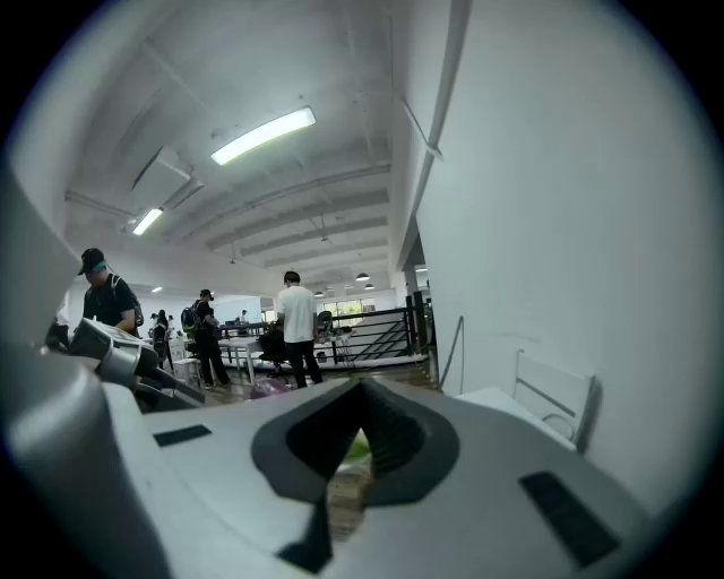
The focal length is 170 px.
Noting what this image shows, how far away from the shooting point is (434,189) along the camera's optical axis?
3.899 ft

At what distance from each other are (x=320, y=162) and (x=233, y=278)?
436.3 cm

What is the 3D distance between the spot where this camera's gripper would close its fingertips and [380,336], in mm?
3437

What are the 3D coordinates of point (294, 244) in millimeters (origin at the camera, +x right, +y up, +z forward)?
(-2097, 1450, 4911)

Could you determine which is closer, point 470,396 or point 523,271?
point 523,271

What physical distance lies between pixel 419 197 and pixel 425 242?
477 millimetres

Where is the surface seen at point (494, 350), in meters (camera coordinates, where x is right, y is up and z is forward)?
(0.650, -0.286, 0.703)

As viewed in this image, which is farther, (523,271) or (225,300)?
(225,300)

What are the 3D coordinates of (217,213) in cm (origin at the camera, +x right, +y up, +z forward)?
(-316.6, 172.4, 286.0)

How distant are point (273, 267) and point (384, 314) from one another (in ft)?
13.839

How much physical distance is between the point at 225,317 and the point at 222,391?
3.197 metres

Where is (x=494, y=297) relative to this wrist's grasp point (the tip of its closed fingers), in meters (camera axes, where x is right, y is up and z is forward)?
(0.622, 0.027, 0.581)

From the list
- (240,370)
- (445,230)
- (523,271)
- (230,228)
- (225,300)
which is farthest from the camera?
(225,300)

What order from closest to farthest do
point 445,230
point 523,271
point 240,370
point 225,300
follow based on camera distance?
point 523,271 → point 445,230 → point 240,370 → point 225,300

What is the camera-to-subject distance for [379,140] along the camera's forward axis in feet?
6.865

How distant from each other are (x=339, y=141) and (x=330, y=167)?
1.692 feet

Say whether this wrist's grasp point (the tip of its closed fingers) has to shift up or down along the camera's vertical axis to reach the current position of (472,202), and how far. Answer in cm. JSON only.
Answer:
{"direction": "up", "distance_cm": 51.3}

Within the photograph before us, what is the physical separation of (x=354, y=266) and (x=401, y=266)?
1393mm

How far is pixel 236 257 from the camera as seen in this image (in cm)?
469.7

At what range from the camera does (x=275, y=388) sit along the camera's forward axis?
0.550 ft

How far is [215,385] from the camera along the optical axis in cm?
233.6

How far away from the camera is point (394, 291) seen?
463.6cm

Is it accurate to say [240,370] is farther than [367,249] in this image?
No

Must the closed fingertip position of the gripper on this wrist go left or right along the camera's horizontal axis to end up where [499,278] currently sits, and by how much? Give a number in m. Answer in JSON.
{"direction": "right", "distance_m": 0.606}

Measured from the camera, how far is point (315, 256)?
16.751ft

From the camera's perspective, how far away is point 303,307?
2100 millimetres

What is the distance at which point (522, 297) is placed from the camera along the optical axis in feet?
1.663
